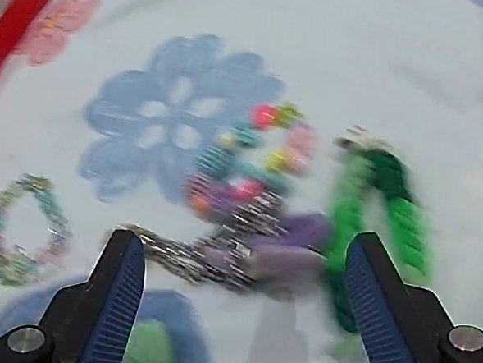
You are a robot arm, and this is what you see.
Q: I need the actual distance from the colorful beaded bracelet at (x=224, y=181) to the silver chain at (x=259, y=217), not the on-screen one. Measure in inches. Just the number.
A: 1.2
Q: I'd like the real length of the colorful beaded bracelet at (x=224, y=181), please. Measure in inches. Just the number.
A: 2.5
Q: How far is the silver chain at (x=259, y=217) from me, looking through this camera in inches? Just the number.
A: 7.8
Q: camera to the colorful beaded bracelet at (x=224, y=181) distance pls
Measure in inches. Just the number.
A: 8.8
